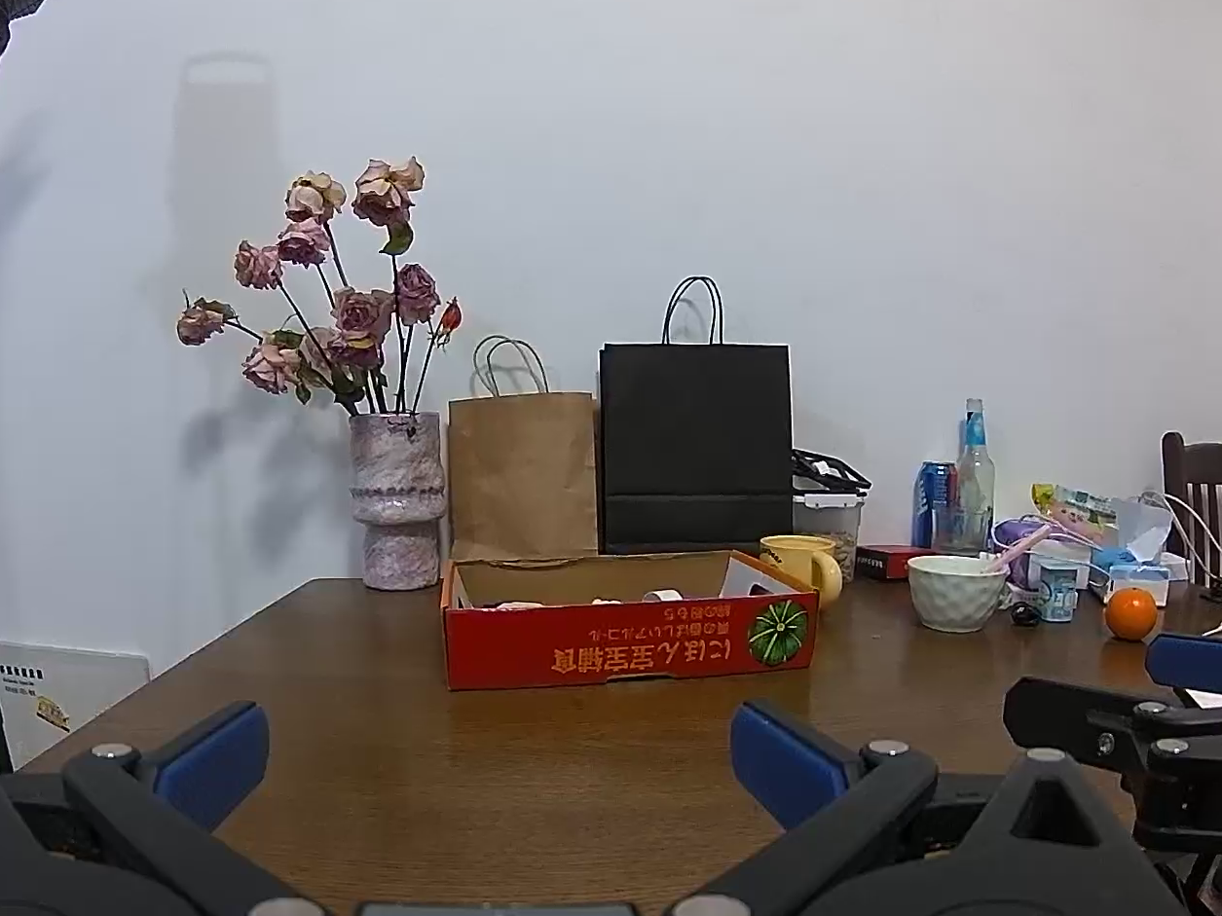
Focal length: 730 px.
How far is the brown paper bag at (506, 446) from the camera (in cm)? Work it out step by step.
Real size ≈ 20.5 cm
Opposite edges: (448, 449), (594, 444)
Apparent size = √((594 − 448)² + (449 − 444)²) = 146 px
Distance = focal length × real size ÷ apparent size = 730 × 20.5 ÷ 146 = 102.5 cm
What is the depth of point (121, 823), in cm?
7.3
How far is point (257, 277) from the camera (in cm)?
86.9
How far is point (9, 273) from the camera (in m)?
1.09
